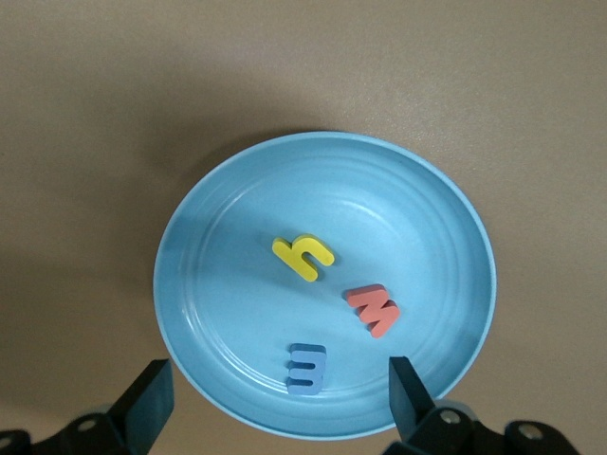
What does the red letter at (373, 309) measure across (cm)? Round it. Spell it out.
Two centimetres.
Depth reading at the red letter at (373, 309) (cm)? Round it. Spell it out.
Twenty-three centimetres.
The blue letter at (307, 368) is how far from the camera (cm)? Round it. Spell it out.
Twenty-four centimetres.
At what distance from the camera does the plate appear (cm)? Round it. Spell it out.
Twenty centimetres.
